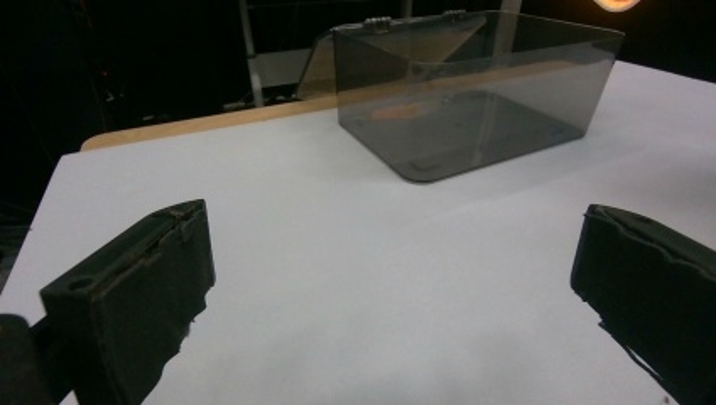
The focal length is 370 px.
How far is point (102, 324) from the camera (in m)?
0.055
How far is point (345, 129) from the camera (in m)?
0.399
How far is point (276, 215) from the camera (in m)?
0.278
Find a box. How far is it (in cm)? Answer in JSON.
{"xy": [468, 88], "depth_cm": 27.5}
